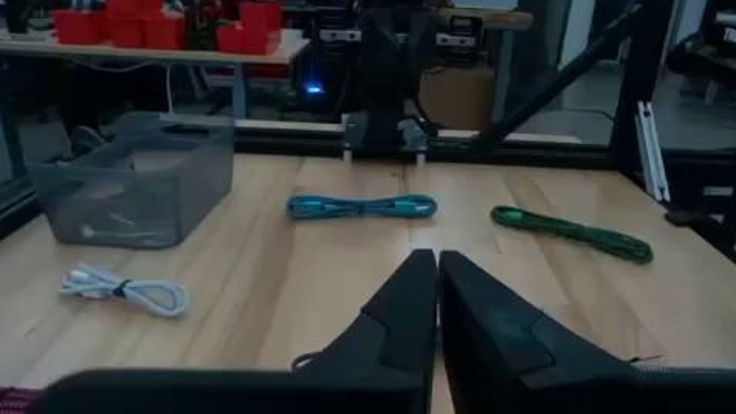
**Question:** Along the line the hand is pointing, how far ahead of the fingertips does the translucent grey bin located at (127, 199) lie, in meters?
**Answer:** Around 0.327 meters forward.

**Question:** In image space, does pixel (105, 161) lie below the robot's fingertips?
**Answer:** No.

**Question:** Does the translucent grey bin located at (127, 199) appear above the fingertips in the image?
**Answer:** Yes.

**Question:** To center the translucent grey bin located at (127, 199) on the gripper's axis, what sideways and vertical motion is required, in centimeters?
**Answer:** It's 25.8 centimeters to the left and 10.7 centimeters down.

